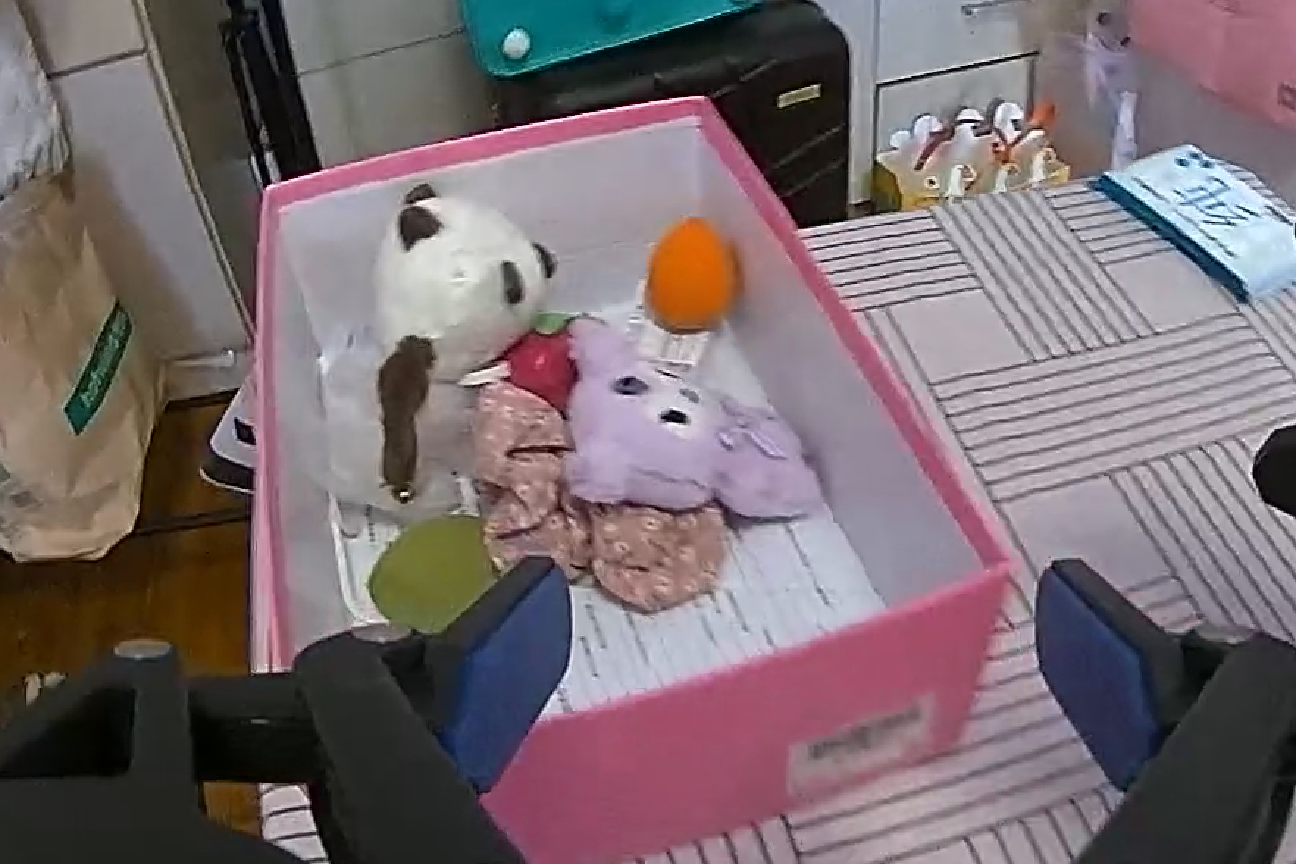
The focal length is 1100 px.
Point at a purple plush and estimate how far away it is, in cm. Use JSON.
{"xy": [660, 423], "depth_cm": 39.7}
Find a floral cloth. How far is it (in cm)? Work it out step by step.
Location: (623, 537)
Opposite edges: (475, 455), (701, 594)
Size in the image = √((701 − 475)² + (594 − 455)²) = 265 px
True size ≈ 9.8 cm
Depth = focal length × true size ÷ size in the image = 1100 × 9.8 ÷ 265 = 40.7 cm
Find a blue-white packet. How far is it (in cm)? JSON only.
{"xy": [1204, 219], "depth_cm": 59.1}
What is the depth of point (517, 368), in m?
0.450
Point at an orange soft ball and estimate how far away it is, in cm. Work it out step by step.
Location: (689, 269)
Opposite edges: (693, 218), (693, 334)
Size in the image = 334 − 218 = 116 px
True size ≈ 5.1 cm
Depth = focal length × true size ÷ size in the image = 1100 × 5.1 ÷ 116 = 48.4 cm
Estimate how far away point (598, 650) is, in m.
0.387
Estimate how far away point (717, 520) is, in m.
0.417
